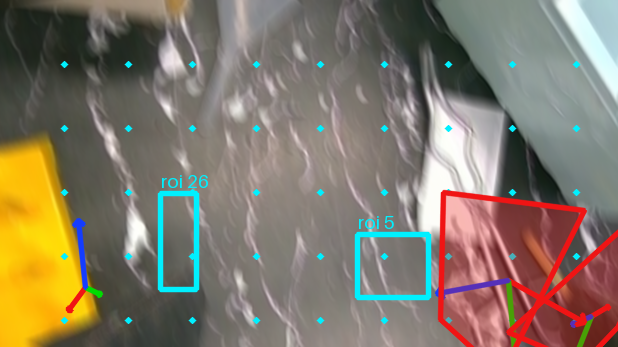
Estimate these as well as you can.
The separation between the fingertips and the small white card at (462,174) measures 11.5 inches.
